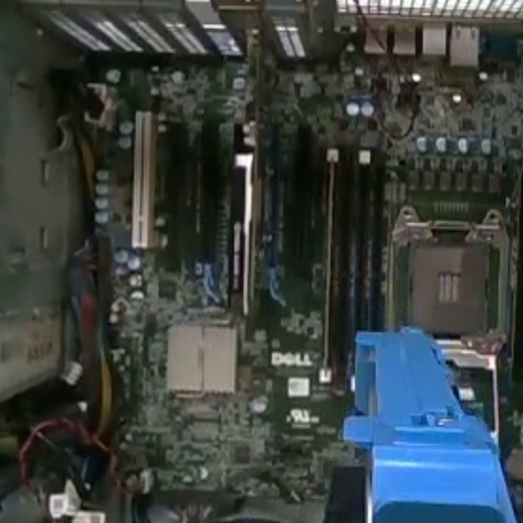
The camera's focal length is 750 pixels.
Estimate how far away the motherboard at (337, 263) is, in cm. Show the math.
Physical size ≈ 27.5 cm
Endpoints: (329, 476), (345, 59)
Apparent size = √((345 - 329)² + (476 - 59)²) = 417 px
Distance from the camera = focal length · physical size / apparent size = 750 · 27.5 / 417 = 49.5 cm
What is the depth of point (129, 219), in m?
0.487
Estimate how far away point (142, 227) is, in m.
0.479
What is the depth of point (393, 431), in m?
0.137
